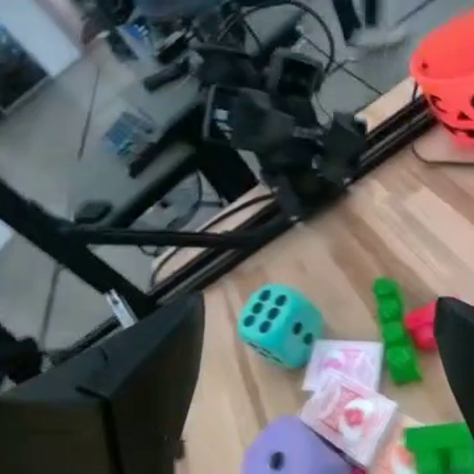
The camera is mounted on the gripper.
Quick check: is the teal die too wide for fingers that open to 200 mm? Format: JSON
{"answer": false}
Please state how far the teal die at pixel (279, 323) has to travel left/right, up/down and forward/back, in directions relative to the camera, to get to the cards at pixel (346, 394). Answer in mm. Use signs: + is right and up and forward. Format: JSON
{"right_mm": 72, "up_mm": -65, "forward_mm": -55}
